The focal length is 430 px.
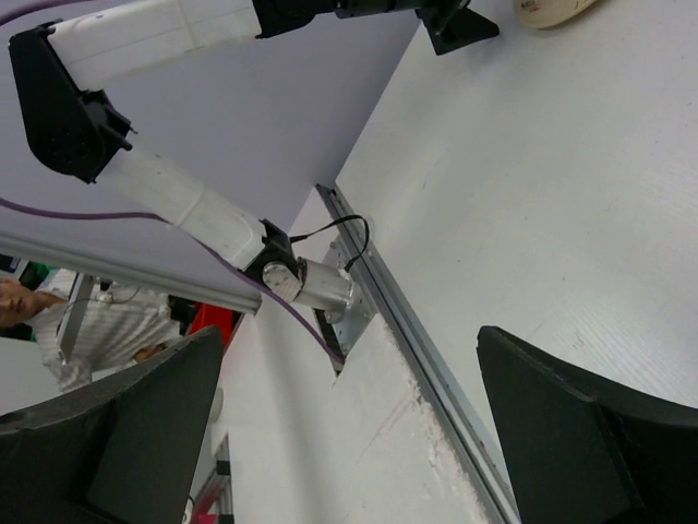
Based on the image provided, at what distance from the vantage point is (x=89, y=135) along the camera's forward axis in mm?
384

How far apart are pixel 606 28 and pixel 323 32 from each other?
1.494 ft

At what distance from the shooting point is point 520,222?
0.407m

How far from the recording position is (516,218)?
0.412 metres

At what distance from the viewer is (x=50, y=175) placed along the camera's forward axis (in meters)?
0.698

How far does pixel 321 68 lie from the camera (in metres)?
0.731

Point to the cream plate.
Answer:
(551, 11)

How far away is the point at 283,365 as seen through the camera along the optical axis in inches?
29.99

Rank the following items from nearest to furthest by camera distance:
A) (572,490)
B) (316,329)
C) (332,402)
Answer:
(572,490), (332,402), (316,329)

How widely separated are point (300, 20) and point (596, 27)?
0.274 m

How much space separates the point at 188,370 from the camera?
0.117 meters

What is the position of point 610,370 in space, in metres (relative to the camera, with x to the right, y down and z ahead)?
(0.182, 0.075, 0.302)

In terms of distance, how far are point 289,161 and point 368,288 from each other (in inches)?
13.75

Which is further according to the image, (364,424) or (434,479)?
(364,424)

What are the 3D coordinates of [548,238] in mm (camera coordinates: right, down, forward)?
(170, -23, 376)

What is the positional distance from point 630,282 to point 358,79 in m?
0.598

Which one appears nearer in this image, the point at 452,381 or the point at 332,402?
the point at 452,381

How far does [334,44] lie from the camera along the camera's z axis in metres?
0.716
